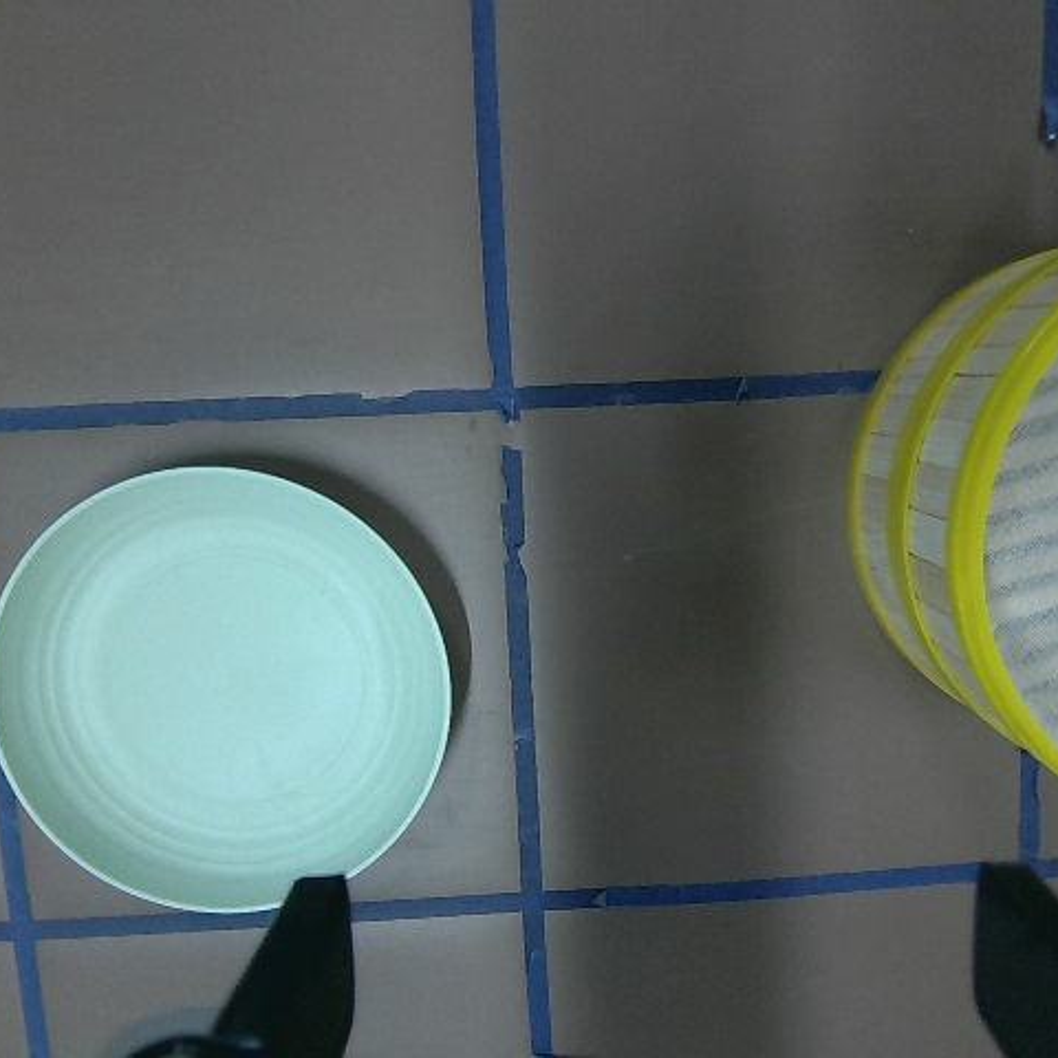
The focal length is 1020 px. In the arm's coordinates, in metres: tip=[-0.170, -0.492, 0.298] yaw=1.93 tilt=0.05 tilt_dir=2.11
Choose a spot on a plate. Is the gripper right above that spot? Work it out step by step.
Plate: at (214, 671)
Spot straight below the gripper: (577, 587)
Error right in the image ≈ -0.166 m
Error up in the image ≈ -0.034 m
Image right, in the arm's axes = (cos(yaw), sin(yaw)) = (cos(1.93), sin(1.93)) = (-0.352, 0.936)
Image up, in the arm's axes = (-sin(yaw), cos(yaw)) = (-0.936, -0.352)
Move = error right × image right + error up × image up = -0.166 × (-0.352, 0.936) + (-0.034) × (-0.936, -0.352) = (0.090, -0.143) m
Goal = tip + move = (-0.170, -0.492) + (0.090, -0.143) = (-0.080, -0.635) m
Distance to move = √(0.090² + (-0.143)²) = 0.169 m
Lined up (within 0.02 m)? 0.169 ≥ 0.02, so no
